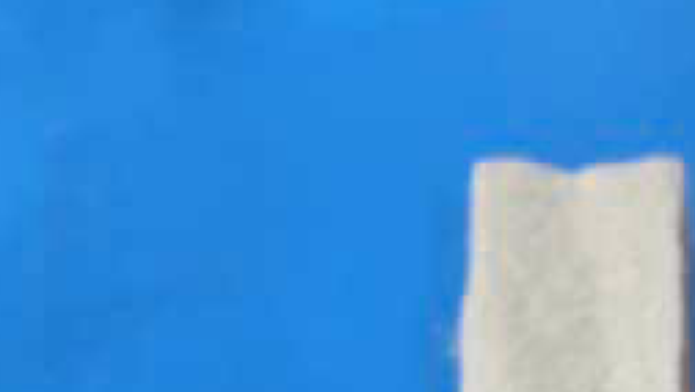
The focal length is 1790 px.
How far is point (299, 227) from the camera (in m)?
0.488
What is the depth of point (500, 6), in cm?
55.2
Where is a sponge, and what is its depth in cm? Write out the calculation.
Pixel: (575, 343)
Endpoints: (459, 359), (691, 355)
Apparent size = √((691 − 459)² + (359 − 355)²) = 232 px
True size ≈ 5.5 cm
Depth = focal length × true size ÷ apparent size = 1790 × 5.5 ÷ 232 = 42.4 cm
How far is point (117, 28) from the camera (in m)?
0.550
